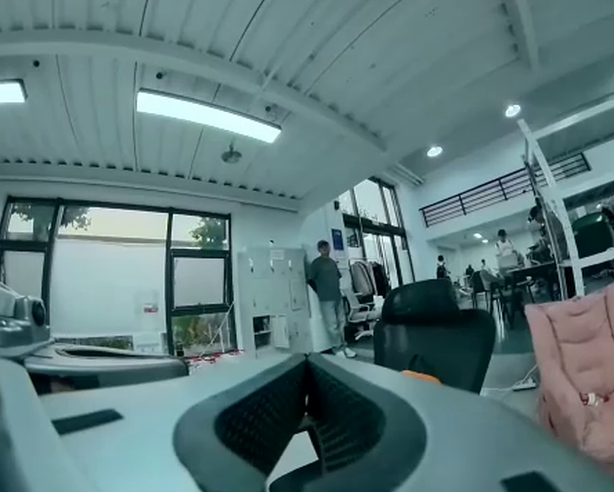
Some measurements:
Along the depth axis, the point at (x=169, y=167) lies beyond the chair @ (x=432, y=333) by 5.8 ft.
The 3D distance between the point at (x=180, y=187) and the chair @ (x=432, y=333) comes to 10.6 ft.
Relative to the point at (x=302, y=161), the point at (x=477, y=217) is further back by 5.0 ft.
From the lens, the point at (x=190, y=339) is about 8.7 ft away.
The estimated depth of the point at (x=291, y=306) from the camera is 9.2 ft.
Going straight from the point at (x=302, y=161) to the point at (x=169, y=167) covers 5.9 ft.
